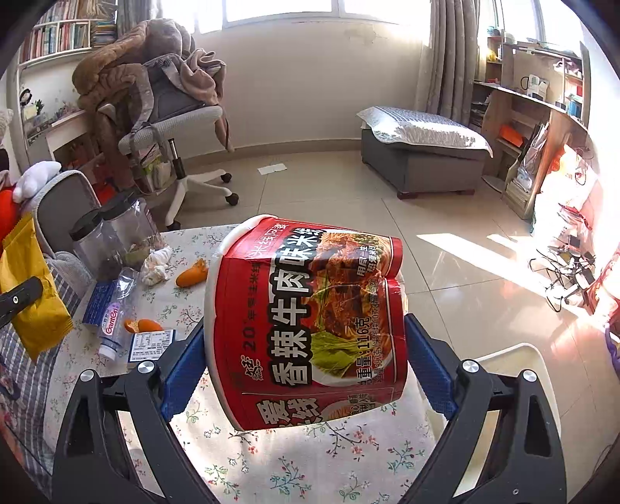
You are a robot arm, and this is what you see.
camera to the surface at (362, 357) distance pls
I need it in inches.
3.5 in

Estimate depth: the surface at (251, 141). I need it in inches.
63.2 in

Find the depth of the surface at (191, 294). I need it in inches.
14.9 in

